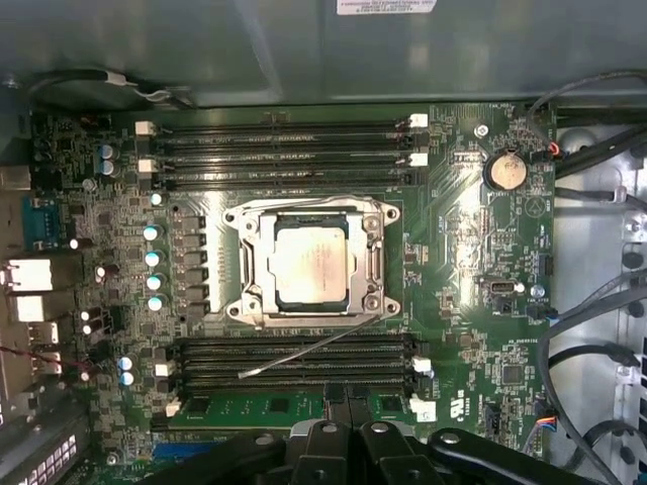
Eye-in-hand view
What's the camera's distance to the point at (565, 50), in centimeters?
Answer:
16.0 cm
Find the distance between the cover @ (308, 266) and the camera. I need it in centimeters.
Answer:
23.0 cm
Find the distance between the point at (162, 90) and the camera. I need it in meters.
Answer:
0.205 m
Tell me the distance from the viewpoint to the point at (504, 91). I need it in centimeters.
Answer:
21.7 cm
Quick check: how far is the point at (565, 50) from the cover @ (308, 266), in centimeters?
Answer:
15.5 cm
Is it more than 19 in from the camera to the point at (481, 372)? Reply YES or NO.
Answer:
NO
